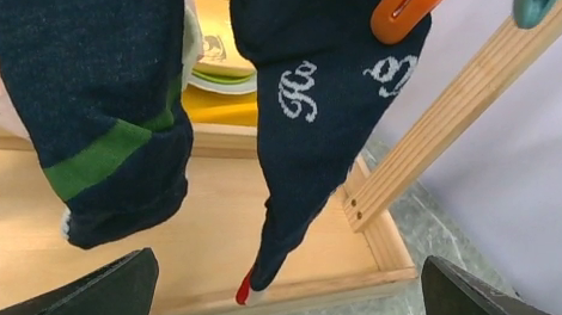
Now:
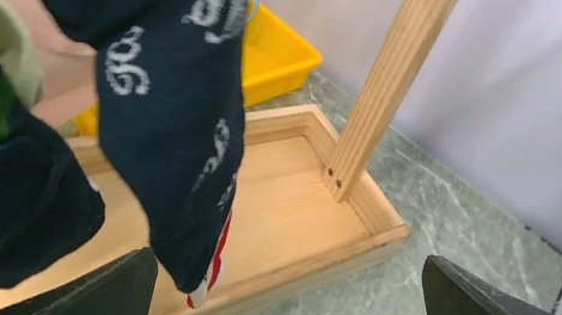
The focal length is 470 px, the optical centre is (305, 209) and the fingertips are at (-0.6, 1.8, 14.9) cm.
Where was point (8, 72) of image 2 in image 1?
[183, 70]
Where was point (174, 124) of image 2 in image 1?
[328, 152]
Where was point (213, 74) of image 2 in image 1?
[372, 119]
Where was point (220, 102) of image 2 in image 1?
[364, 140]
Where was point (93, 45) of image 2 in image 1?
[256, 66]
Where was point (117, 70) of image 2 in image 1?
[290, 96]
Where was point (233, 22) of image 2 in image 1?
[402, 83]
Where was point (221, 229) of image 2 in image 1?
[299, 240]
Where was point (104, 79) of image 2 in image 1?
[276, 99]
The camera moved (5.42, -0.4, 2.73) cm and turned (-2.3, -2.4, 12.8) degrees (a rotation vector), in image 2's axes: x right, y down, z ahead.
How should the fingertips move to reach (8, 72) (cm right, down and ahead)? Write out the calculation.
Same point in image 1: (183, 70)
Lens distortion: small
Without the rotation = (183, 70) rotated by (2.3, 2.4, -12.8) degrees = (173, 80)
Parallax in x = 173 − 8 = 165 px
Pixels from centre = 173 − 305 = -132 px
Depth = (focal length × move right − pixels from centre × move ahead) ÷ parallax = (470 × 5.42 − (-132) × 2.73) ÷ 165 = (2547.4 − (-360.36)) ÷ 165 = 2907.76 ÷ 165 = 17.6 cm
Right of the camera ≈ -11.3 cm
Down from the camera ≈ -5.2 cm
From the fingertips = (right, down, depth) − fingertips = (-11.3, -5.2, 17.6) − (-0.6, 1.8, 14.9) = (-10.7, -7.0, 2.7) cm
If I closed now, would that point be between the fingertips? no
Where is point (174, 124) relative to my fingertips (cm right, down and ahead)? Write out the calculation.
Same point in image 1: (328, 152)
Lens distortion: small
Without the rotation = (328, 152) rotated by (2.3, 2.4, -12.8) degrees = (332, 127)
Parallax in x = 332 − 174 = 158 px
Pixels from centre = 332 − 305 = 27 px
Depth = (focal length × move right − pixels from centre × move ahead) ÷ parallax = (470 × 5.42 − 27 × 2.73) ÷ 158 = (2547.4 − 73.71) ÷ 158 = 2473.69 ÷ 158 = 15.7 cm
Right of the camera = (x − centre x) × depth ÷ focal length = (174 − 305) × 15.7 ÷ 470 = -4.4 cm
Down from the camera = (y − centre y) × depth ÷ focal length = (124 − 209) × 15.7 ÷ 470 = -2.8 cm
From the fingertips = (right, down, depth) − fingertips = (-4.4, -2.8, 15.7) − (-0.6, 1.8, 14.9) = (-3.8, -4.6, 0.8) cm
If I closed now, would that point be between the fingertips? no
